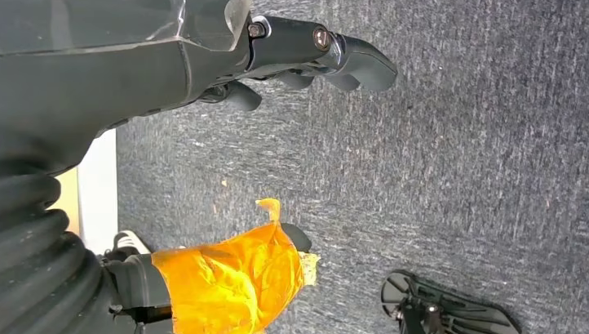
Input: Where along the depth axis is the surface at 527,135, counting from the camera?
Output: 20.8 inches
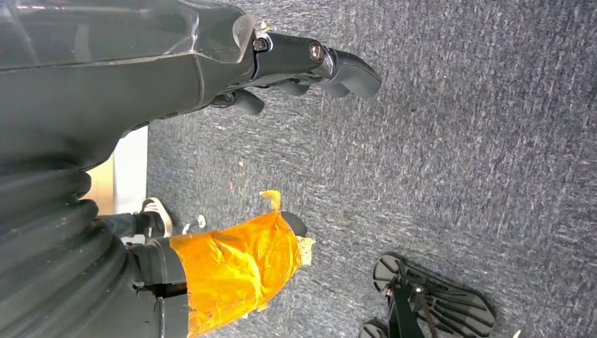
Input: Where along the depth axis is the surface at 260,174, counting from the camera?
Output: 34.6 inches
